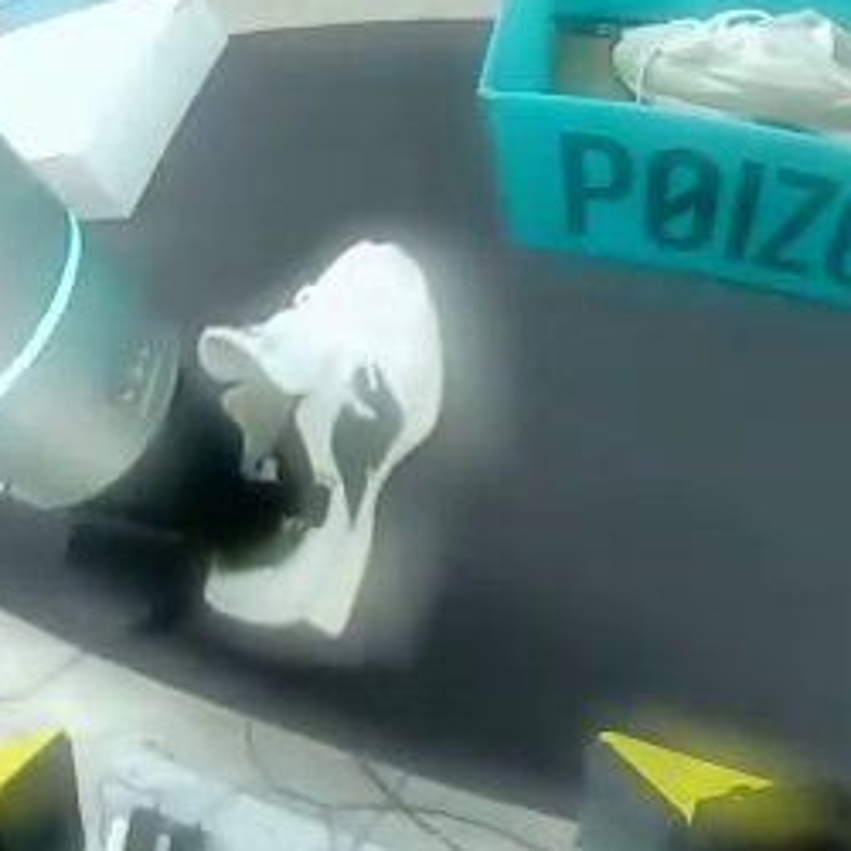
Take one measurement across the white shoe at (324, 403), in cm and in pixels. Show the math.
True size ≈ 24.9 cm
Endpoints: (321, 278), (331, 635)
Apparent size = √((331 − 321)² + (635 − 278)²) = 357 px
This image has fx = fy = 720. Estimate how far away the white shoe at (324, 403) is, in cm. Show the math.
Depth = focal length × true size / apparent size = 720 × 24.9 / 357 = 50.2 cm
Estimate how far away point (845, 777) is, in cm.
34.1
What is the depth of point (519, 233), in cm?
52.1
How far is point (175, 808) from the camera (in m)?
1.118
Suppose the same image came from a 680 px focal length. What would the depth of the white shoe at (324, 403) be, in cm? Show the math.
Depth = focal length × true size / apparent size = 680 × 24.9 / 357 = 47.4 cm
